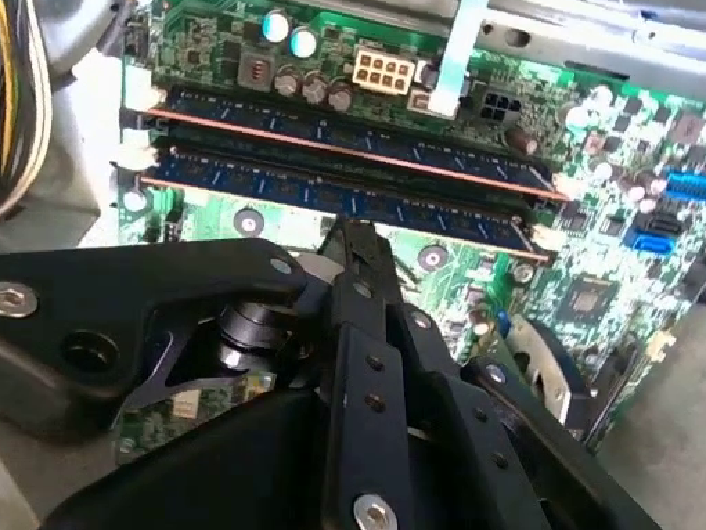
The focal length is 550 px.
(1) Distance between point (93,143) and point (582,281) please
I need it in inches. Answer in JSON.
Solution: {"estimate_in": 8.0}
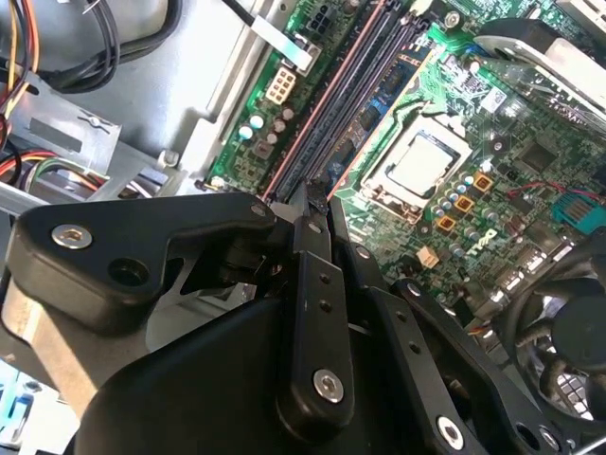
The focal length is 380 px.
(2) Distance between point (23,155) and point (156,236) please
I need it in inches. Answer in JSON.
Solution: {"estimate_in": 8.2}
